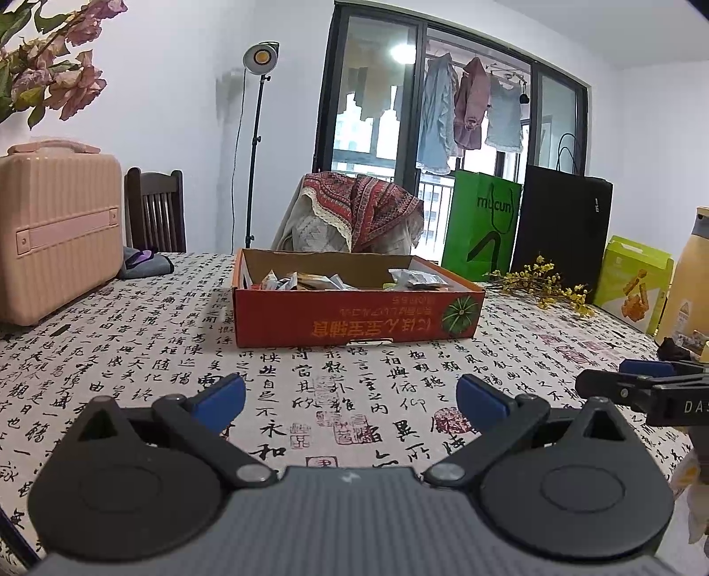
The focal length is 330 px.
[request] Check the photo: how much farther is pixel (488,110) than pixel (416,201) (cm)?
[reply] 128 cm.
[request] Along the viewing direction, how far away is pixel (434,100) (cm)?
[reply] 247 cm.
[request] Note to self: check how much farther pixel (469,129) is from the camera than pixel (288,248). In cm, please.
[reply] 168 cm.
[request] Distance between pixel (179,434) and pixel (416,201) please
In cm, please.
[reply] 143 cm.
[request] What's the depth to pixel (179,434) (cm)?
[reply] 7 cm.
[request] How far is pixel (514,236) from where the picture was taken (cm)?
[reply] 79 cm.
